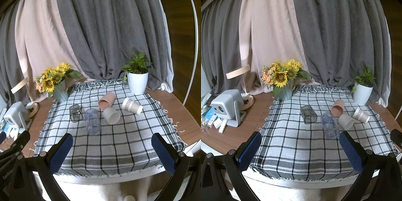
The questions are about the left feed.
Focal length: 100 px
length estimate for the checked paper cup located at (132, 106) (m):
0.105
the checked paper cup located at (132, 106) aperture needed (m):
0.060
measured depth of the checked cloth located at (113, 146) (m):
0.360
